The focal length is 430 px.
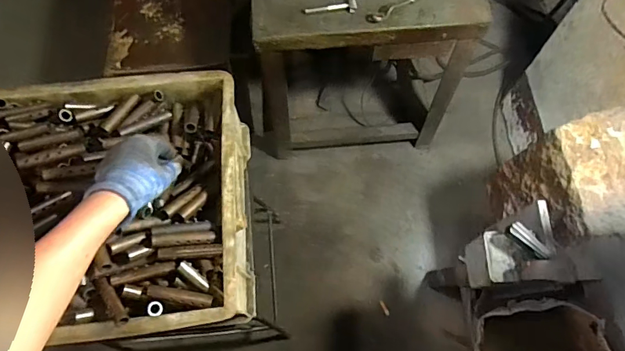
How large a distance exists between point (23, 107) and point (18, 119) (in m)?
0.026

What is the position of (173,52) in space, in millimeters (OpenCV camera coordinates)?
(-369, -327, 1132)

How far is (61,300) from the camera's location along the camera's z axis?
1.158ft

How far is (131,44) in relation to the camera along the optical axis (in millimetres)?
1142

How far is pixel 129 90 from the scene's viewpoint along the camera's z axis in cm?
62.1

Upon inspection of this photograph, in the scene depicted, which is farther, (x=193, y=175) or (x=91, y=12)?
(x=91, y=12)

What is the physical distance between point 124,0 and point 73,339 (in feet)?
3.419

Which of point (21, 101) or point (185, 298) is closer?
point (185, 298)

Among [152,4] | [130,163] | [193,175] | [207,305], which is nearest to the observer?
[130,163]

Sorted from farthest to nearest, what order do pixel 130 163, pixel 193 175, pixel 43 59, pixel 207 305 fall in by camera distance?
1. pixel 43 59
2. pixel 193 175
3. pixel 207 305
4. pixel 130 163

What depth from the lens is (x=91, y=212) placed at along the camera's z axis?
0.400 meters

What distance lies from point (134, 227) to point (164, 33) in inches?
31.49

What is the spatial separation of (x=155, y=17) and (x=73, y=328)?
938 mm

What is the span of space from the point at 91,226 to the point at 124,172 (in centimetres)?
7.3

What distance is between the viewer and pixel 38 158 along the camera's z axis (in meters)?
0.534

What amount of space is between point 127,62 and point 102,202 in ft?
2.744

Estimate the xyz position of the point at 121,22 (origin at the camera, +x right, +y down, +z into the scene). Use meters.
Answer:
(-0.529, -0.423, 1.180)

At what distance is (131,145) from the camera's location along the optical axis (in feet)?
1.570

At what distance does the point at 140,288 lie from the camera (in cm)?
51.9

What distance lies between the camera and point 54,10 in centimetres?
176.4

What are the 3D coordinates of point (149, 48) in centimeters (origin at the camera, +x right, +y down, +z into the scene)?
(-43.9, -34.2, 114.5)

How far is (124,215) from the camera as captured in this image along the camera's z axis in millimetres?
430
